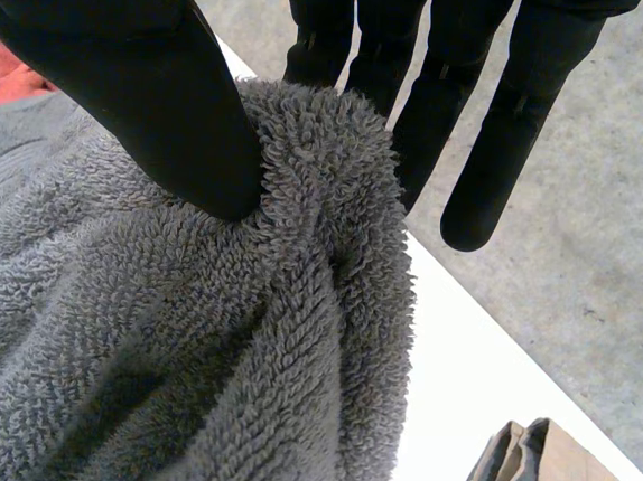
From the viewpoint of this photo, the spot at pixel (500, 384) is 21 in away.
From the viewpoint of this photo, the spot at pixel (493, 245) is 26 in away.
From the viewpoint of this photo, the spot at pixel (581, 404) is 24 in away.
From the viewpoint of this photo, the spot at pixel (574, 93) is 22 in away.
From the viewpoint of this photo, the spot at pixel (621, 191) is 22 in away.
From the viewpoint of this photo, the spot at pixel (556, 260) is 24 in away.
